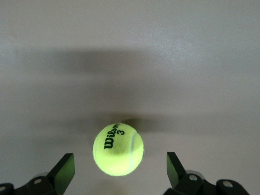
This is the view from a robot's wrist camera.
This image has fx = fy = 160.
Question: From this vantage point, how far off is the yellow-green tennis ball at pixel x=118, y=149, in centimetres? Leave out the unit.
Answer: 18.7

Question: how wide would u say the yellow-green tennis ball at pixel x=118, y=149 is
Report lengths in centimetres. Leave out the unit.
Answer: 6.7

